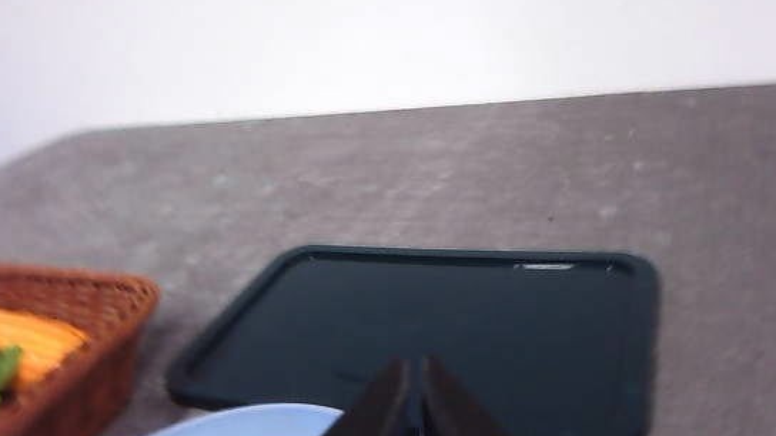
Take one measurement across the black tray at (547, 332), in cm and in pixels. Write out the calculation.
Physical size ≈ 26.1 cm
Edge pixels: (206, 331), (650, 360)
Size in pixels = √((650 - 206)² + (360 - 331)²) = 445 px
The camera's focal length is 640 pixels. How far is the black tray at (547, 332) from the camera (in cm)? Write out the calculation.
Depth = focal length × physical size / size in pixels = 640 × 26.1 / 445 = 37.5 cm
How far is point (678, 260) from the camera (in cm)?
39.8
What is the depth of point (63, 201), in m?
0.716
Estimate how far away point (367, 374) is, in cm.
34.4
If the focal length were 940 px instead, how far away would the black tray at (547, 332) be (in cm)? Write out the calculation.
Depth = focal length × physical size / size in pixels = 940 × 26.1 / 445 = 55.1 cm
